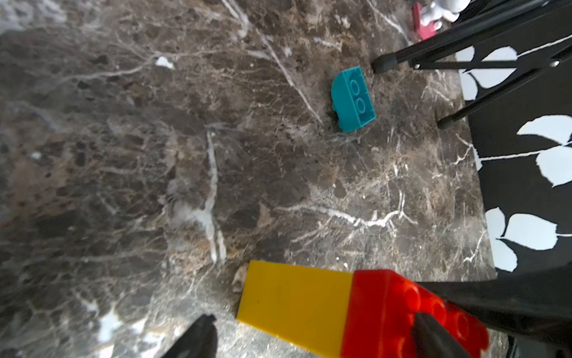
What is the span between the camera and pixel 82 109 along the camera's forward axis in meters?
0.13

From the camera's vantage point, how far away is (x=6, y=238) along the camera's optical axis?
10.7 centimetres

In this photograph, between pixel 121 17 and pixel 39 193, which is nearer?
pixel 39 193

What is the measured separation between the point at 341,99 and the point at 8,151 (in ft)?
0.67

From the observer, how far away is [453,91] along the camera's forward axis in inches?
20.71

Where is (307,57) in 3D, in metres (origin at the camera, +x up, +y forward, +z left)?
(0.100, 0.232, -0.020)

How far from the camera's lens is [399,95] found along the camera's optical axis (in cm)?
34.7

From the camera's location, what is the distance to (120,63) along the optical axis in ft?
0.45

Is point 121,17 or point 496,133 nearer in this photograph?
point 121,17

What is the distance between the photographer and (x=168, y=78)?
0.15 metres

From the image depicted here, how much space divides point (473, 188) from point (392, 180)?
352 mm

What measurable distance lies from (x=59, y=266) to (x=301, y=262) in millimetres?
132

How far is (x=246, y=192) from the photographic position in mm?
175

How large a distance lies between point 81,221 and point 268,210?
9.7 centimetres

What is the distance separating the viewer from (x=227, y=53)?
0.18 metres

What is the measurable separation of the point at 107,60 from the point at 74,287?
9.5cm

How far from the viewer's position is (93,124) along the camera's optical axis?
128 mm

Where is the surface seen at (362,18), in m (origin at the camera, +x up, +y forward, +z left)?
(0.178, 0.308, -0.091)

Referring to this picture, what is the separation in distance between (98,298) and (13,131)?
0.07 metres

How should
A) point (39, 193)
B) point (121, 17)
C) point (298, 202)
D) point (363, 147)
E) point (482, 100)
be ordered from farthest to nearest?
point (482, 100)
point (363, 147)
point (298, 202)
point (121, 17)
point (39, 193)

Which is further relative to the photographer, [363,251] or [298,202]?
[363,251]

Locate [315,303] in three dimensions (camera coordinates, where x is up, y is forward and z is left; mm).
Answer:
(-51, 120, -14)

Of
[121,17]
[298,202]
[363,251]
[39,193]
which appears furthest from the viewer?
[363,251]
